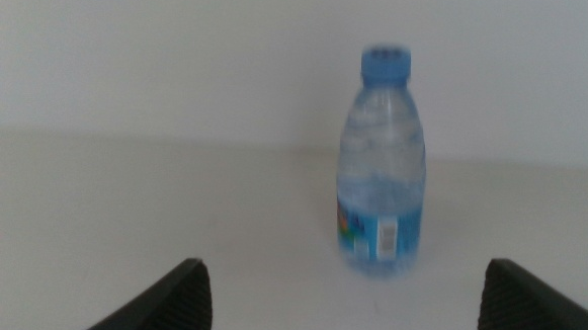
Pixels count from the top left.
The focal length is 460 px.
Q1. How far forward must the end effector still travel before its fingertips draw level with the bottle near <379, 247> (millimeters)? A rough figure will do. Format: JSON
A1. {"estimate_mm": 197}

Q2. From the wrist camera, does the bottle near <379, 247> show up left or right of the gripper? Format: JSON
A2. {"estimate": "right"}

